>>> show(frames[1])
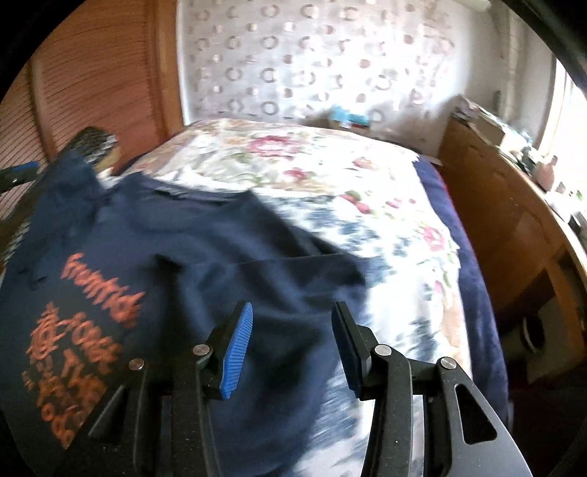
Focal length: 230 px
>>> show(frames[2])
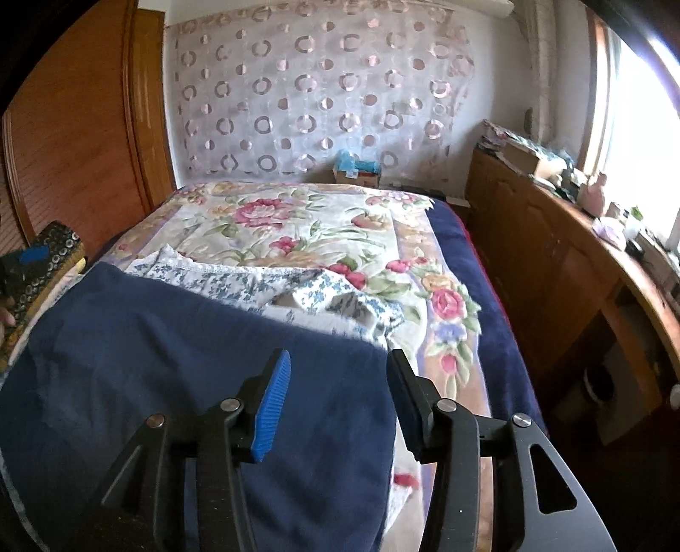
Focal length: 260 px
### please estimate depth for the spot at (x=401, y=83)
Depth: 135.8 centimetres.

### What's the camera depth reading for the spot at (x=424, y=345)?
Estimated at 55.2 centimetres.

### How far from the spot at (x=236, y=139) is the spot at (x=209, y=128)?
I get 26.2 centimetres.

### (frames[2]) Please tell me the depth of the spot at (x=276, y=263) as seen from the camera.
The camera is 77.2 centimetres from the spot at (x=276, y=263).

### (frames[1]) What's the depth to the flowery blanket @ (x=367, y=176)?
About 76.8 centimetres.

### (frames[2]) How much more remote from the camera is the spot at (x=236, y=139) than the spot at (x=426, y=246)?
77.2 centimetres more distance.

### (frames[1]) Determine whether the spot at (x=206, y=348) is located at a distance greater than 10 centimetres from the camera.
no

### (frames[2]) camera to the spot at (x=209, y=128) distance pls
157.0 centimetres or so.

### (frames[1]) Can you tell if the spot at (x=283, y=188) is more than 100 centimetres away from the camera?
no

